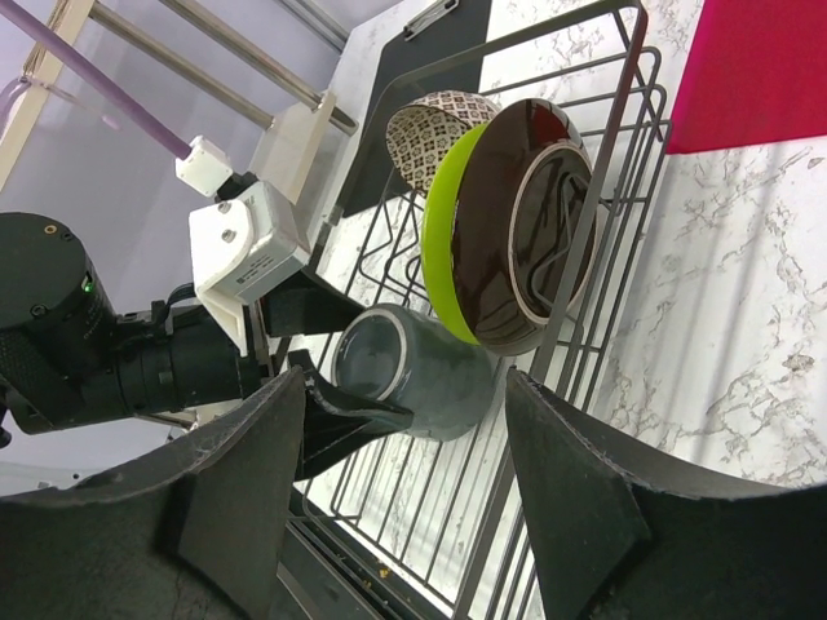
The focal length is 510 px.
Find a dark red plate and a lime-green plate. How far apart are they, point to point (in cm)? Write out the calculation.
Dark red plate: pixel (517, 220), depth ≈ 27.9 cm
Lime-green plate: pixel (447, 244), depth ≈ 29.5 cm
Difference in the image plane ≈ 3.9 cm
Depth difference = 29.5 - 27.9 = 1.6 cm
Straight-line distance = √(difference in the image plane² + depth difference²) = √(3.9² + 1.6²) = 4.2 cm
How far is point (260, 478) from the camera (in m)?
0.103
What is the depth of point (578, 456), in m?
0.086
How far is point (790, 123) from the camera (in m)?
0.308
